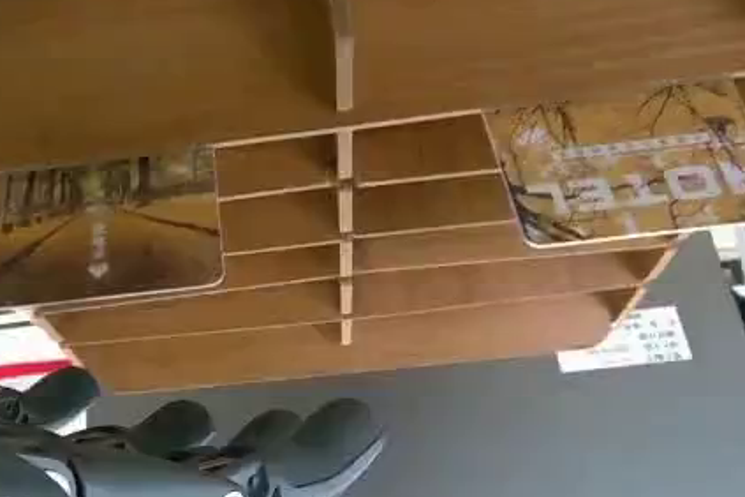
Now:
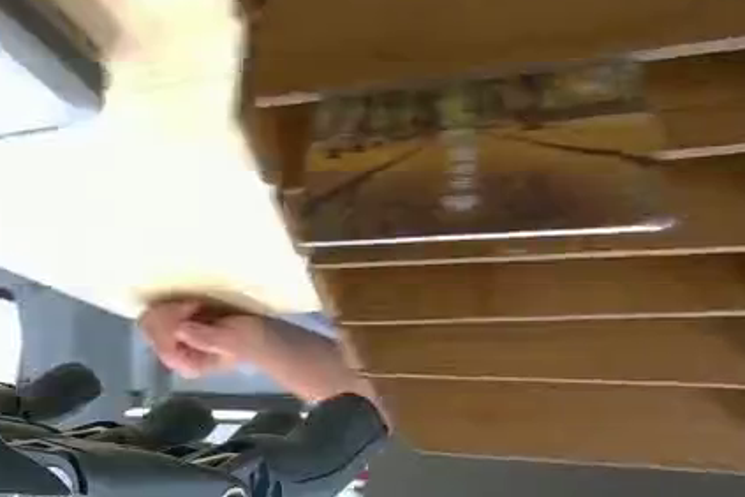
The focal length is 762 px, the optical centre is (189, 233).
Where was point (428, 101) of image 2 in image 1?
[74, 179]
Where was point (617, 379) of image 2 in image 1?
[245, 327]
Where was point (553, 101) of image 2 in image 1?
[157, 181]
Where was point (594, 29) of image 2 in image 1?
[183, 125]
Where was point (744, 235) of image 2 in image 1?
[302, 236]
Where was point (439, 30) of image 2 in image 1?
[78, 122]
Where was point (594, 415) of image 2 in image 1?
[238, 346]
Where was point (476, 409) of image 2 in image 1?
[156, 354]
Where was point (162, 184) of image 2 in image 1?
out of view
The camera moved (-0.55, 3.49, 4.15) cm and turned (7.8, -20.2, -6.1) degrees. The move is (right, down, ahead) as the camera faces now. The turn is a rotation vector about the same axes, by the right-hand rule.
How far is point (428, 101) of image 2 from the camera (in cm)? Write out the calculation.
Same point in image 1: (74, 179)
Lens distortion: small
With the camera's turn undone = (74, 179) rotated by (-7.8, 20.2, 6.1) degrees = (346, 286)
Disparity in y = 286 - 101 = 185 px
Pixels from centre = 286 - 233 = 53 px
Depth = (focal length * move down - pixels from centre * move ahead) / disparity = (762 * 3.49 - 53 * 4.15) / 185 = (2659.38 - 219.95) / 185 = 2439.43 / 185 = 13.2 cm
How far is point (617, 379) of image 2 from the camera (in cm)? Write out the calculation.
Same point in image 1: (245, 327)
Lens distortion: small
With the camera's turn undone = (245, 327) rotated by (-7.8, 20.2, 6.1) degrees = (522, 472)
Disparity in x = 522 - 617 = -95 px
Pixels from centre = 522 - 189 = 333 px
Depth = (focal length * move right - pixels from centre * move ahead) / disparity = (762 * (-0.55) - 333 * 4.15) / (-95) = (-419.1 - 1381.95) / (-95) = -1801.05 / (-95) = 19.0 cm
